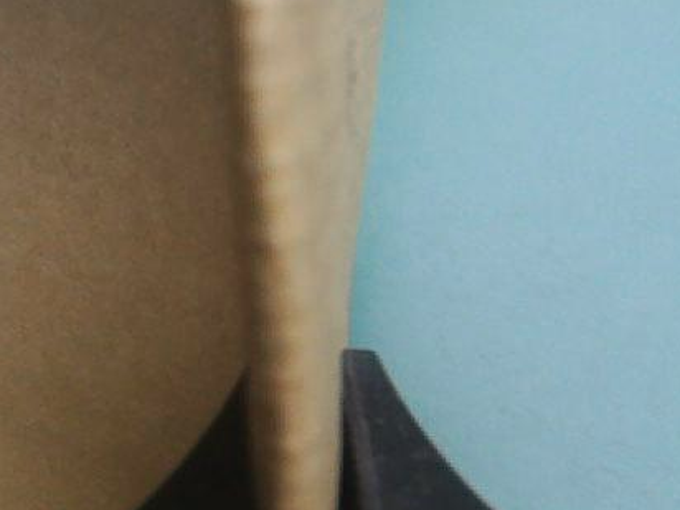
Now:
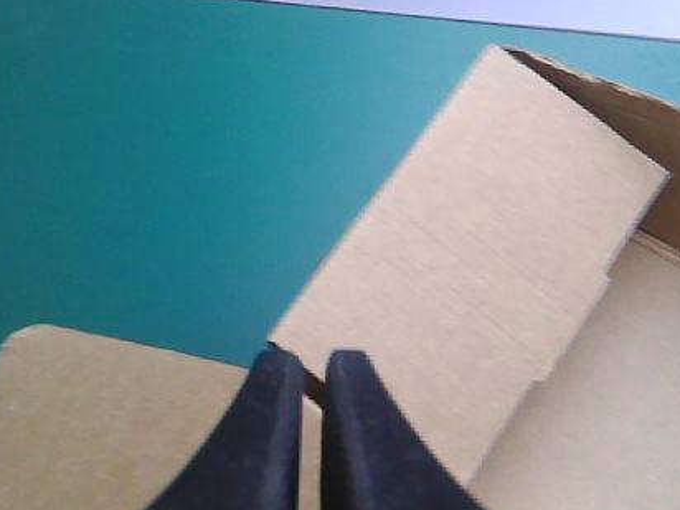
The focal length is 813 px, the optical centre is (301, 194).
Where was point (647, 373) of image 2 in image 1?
out of view
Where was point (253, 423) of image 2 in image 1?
on the gripper
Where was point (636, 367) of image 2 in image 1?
out of view
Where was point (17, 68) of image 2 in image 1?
out of view
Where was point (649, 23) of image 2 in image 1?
out of view
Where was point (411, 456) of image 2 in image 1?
on the gripper
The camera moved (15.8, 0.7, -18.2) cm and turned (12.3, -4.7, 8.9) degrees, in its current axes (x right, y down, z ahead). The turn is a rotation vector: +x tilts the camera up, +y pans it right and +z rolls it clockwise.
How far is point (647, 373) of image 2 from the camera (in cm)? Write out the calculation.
Match in image 1: out of view, so can't triangulate
Depth ~ 39.8 cm
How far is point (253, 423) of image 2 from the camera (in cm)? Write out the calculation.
Match in image 1: it moves with the camera, so can't triangulate
Depth ~ 9.5 cm
